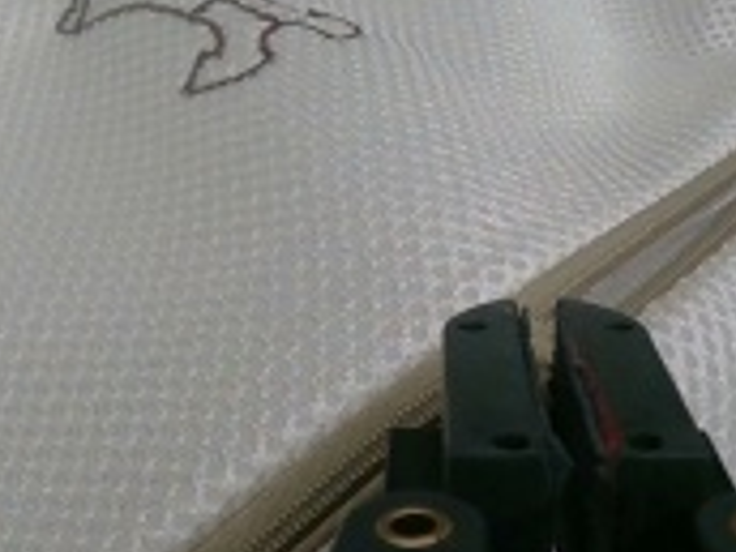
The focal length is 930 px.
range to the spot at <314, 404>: 16.4 cm
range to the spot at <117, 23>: 25.5 cm
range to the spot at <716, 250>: 20.5 cm
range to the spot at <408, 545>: 7.0 cm
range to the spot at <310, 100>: 23.5 cm
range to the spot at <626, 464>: 7.6 cm
